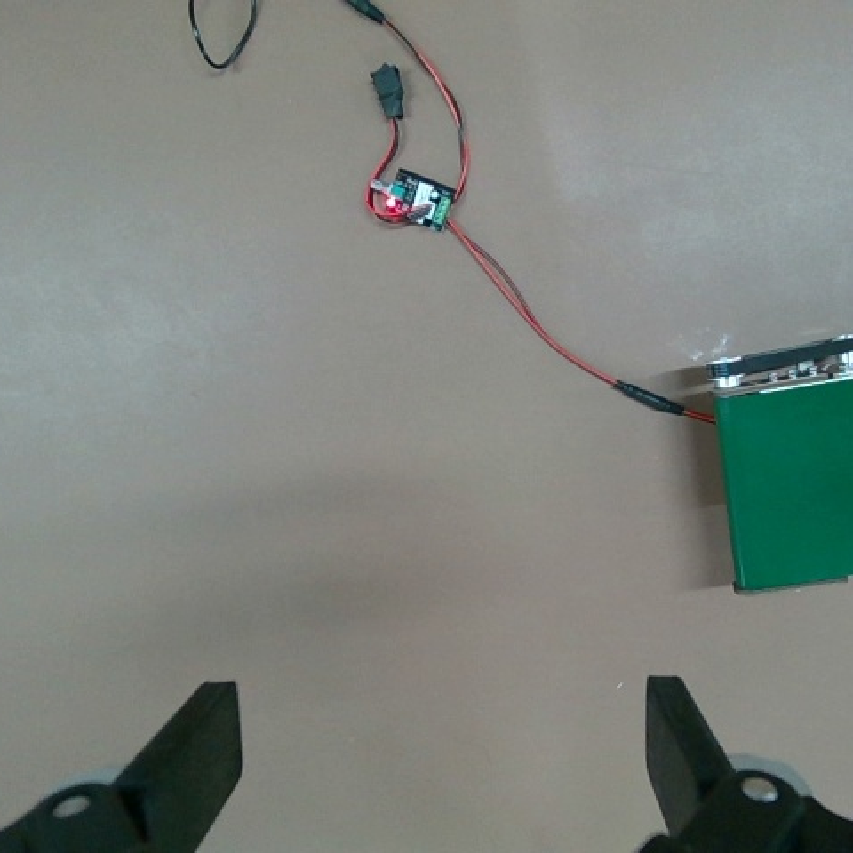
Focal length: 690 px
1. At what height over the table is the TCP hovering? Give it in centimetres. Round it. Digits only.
42
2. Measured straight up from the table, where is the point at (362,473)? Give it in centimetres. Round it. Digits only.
0
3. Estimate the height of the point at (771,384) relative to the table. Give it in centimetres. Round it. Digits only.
6
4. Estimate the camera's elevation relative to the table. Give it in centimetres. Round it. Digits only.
57
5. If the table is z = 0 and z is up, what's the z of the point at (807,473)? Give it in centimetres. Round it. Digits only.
7
